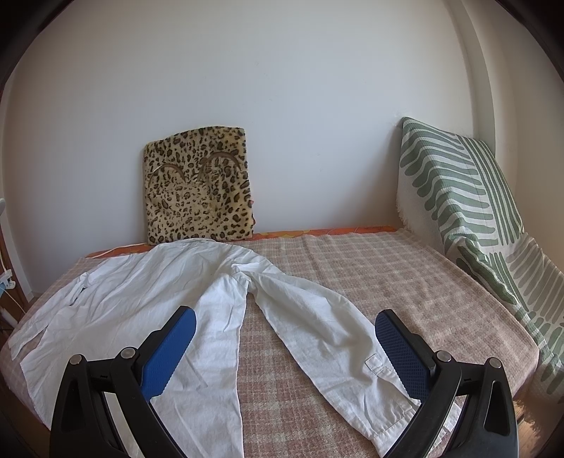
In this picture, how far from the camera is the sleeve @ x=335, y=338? Relative to the camera, the sleeve @ x=335, y=338 sits at a depth of 26.7 centimetres.
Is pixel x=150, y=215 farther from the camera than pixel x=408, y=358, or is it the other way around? Of pixel x=150, y=215 and pixel x=408, y=358, the more remote from the camera is pixel x=150, y=215.
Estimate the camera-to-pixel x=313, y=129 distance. Seen from the camera, pixel x=313, y=129 lies at a depth of 62.9 centimetres.
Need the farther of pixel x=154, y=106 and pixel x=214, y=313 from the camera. Between pixel x=154, y=106 and pixel x=214, y=313, the more distant from the lens is pixel x=154, y=106.
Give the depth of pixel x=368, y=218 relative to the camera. Pixel x=368, y=218 lies at roughly 76.3 centimetres from the camera.
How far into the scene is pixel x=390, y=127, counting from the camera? Pixel x=390, y=127 appears at a camera distance of 63.5 centimetres.
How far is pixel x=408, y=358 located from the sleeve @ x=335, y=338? The actual distance between pixel x=408, y=358 and the sleeve @ x=335, y=338 is close to 21.6 centimetres.
